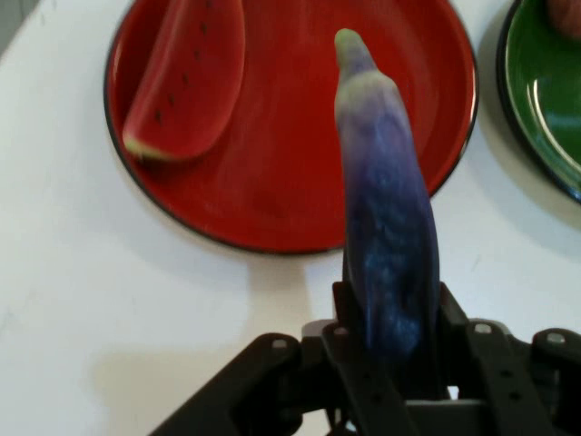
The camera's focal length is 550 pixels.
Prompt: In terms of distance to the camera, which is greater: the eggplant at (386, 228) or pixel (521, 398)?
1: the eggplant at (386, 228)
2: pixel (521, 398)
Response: 1: the eggplant at (386, 228)

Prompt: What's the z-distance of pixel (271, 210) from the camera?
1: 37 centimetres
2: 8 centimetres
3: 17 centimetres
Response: 1: 37 centimetres

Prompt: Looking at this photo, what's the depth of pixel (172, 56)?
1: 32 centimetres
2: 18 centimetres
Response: 1: 32 centimetres

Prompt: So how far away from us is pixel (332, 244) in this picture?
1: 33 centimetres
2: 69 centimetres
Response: 1: 33 centimetres

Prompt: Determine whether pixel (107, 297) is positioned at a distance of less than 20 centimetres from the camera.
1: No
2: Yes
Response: 1: No

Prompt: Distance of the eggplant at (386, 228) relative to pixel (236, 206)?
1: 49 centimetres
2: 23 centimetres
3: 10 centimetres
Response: 2: 23 centimetres

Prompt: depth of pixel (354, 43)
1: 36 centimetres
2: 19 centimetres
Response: 2: 19 centimetres

